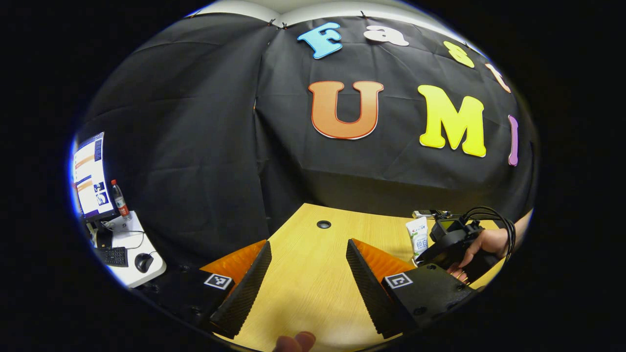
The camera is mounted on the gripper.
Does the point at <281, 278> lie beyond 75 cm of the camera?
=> nope
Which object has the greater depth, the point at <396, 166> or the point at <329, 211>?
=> the point at <329, 211>
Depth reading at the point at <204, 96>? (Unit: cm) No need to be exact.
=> 44 cm
